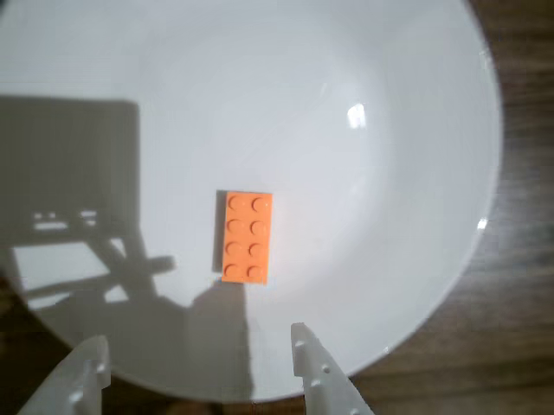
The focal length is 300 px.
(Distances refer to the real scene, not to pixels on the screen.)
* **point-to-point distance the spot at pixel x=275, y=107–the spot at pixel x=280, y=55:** 22 millimeters
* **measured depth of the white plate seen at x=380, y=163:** 126 millimeters
